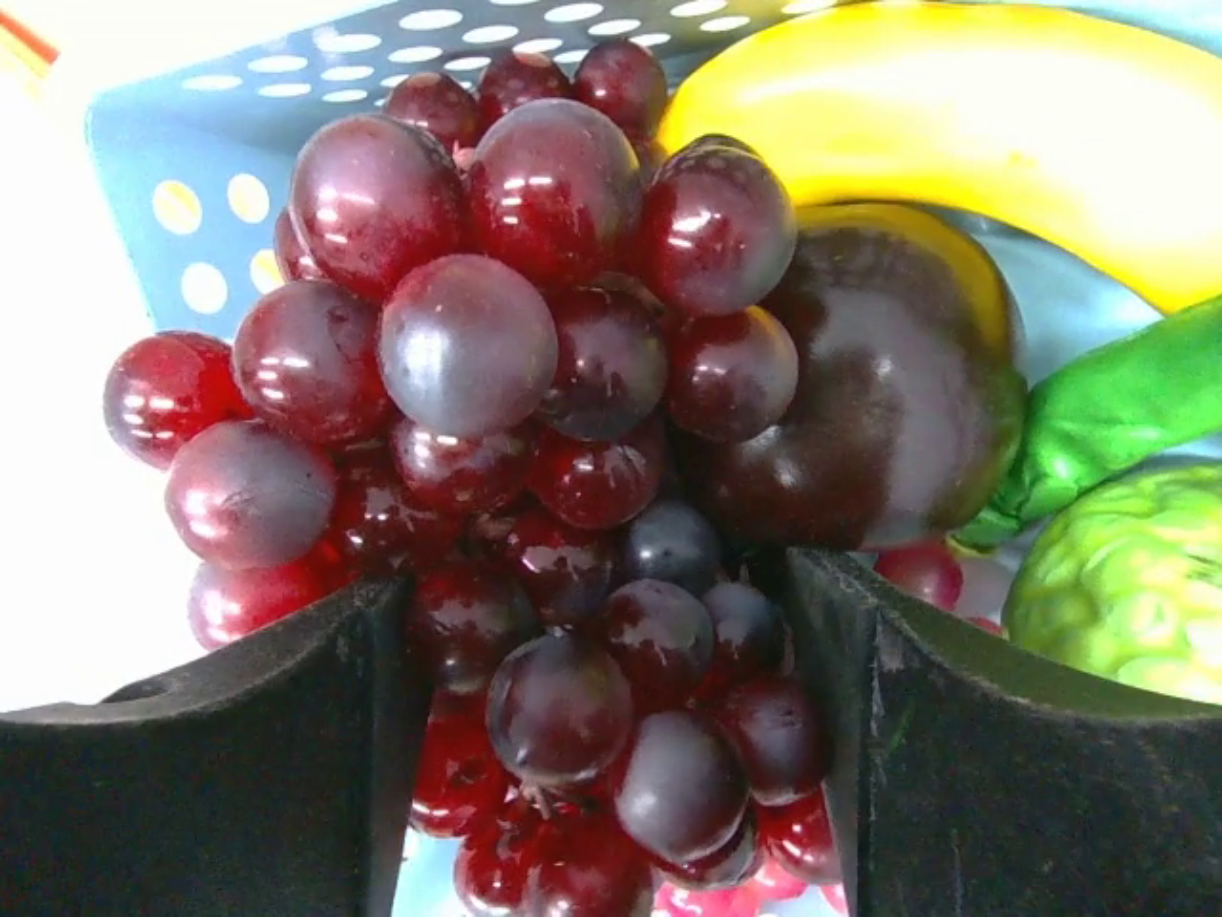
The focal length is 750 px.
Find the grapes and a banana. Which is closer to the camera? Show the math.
Grapes: at (518, 363), depth ≈ 8.5 cm
Banana: at (955, 94), depth ≈ 11.2 cm
Comparison: 8.5 < 11.2
Closer to the camera: grapes
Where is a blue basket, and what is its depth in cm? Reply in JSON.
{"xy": [191, 151], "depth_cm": 13.3}
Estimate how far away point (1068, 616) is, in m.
0.122
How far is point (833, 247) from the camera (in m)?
0.118
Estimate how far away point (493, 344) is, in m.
0.083
